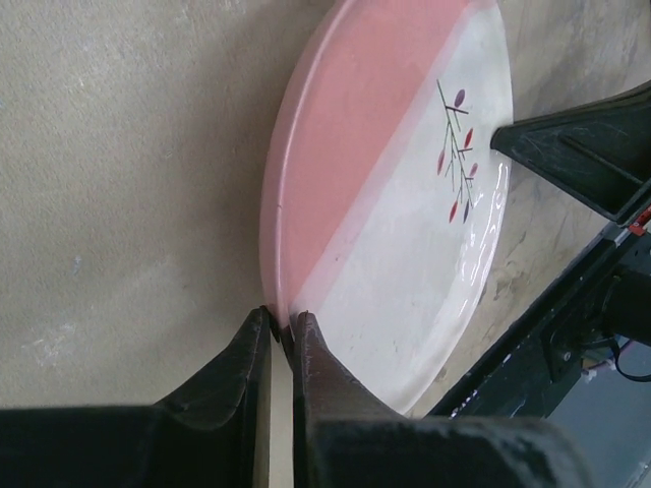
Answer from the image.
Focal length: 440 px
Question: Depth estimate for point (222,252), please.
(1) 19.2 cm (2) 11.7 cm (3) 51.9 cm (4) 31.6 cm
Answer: (1) 19.2 cm

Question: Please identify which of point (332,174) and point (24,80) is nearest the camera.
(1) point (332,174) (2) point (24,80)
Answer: (2) point (24,80)

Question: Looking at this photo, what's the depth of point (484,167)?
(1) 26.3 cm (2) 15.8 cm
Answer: (1) 26.3 cm

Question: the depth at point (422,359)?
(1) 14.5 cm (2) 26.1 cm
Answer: (2) 26.1 cm

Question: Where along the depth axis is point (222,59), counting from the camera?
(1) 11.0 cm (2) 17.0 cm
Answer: (2) 17.0 cm

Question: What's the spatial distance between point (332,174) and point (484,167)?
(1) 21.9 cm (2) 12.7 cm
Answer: (2) 12.7 cm

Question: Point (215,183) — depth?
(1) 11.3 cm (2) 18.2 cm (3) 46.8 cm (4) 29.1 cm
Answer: (2) 18.2 cm

